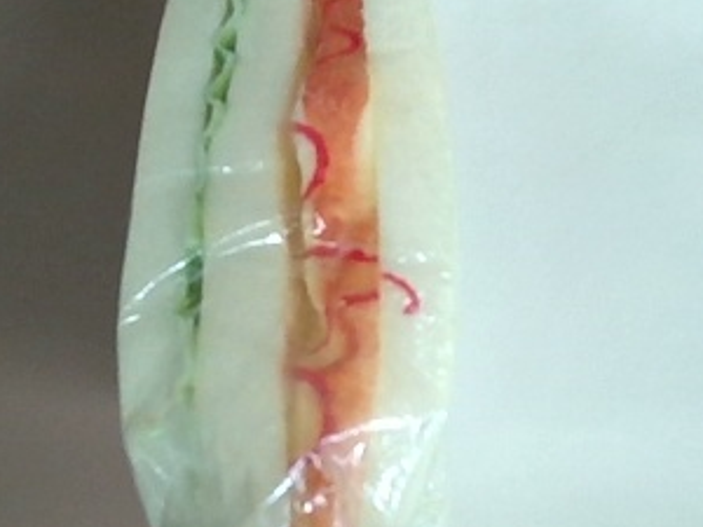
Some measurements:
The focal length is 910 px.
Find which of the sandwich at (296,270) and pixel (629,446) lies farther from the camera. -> pixel (629,446)
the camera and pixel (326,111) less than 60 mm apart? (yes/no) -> No
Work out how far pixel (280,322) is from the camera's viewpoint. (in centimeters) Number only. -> 11.4
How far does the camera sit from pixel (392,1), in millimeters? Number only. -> 141
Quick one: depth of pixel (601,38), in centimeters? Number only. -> 29.3
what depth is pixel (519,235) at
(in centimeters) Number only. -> 31.6
